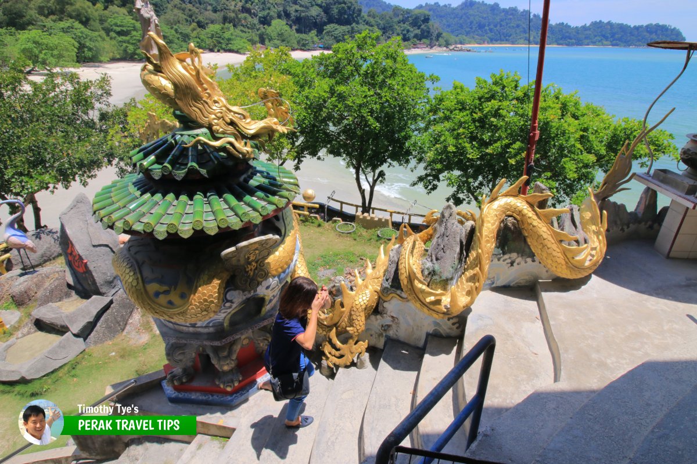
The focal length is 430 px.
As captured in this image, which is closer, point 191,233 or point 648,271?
point 191,233

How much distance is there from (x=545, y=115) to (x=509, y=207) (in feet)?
23.3

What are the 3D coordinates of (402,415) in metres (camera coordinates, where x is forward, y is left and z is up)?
(4.64, -0.59, -2.00)

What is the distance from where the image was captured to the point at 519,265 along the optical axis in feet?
19.3

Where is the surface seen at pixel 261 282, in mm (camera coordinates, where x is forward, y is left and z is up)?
(4859, 990, -573)

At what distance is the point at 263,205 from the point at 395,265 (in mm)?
1978

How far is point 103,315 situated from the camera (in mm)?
9297

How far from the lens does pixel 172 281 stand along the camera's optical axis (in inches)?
177

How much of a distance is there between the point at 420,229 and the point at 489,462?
12.4 metres

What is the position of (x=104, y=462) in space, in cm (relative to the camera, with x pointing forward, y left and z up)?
(560, 320, -303)

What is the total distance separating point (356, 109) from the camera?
13445 millimetres

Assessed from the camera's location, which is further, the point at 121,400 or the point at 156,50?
the point at 121,400

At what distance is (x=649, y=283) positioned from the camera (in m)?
5.86

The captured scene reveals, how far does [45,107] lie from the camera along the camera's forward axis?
1229 centimetres

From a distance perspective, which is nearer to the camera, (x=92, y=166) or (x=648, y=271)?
(x=648, y=271)

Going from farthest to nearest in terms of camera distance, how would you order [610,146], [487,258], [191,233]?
[610,146], [487,258], [191,233]

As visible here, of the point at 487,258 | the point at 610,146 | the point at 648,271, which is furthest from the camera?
the point at 610,146

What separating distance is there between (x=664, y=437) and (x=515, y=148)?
9.43m

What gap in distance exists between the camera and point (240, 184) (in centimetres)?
468

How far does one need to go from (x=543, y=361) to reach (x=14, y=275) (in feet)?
41.2

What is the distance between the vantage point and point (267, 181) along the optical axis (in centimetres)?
488

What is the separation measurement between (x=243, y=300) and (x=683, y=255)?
257 inches

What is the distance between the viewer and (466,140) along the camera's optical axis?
12.3 metres
